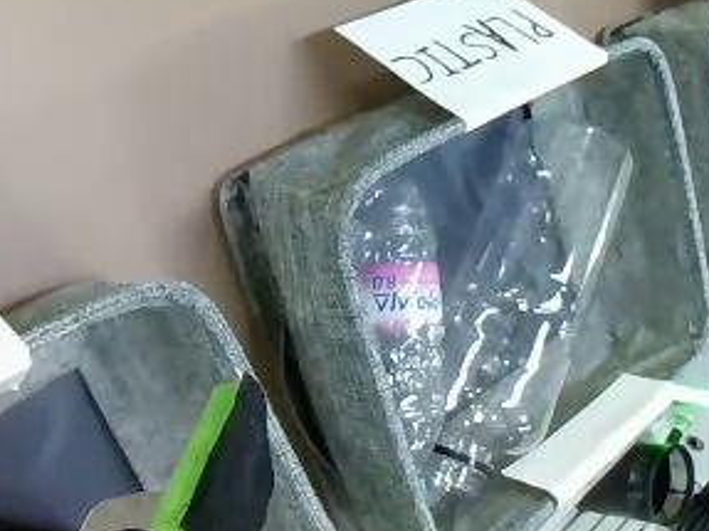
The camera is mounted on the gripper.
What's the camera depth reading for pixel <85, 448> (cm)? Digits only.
39.7
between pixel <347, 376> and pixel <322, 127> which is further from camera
pixel <322, 127>
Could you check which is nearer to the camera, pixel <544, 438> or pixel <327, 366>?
pixel <327, 366>
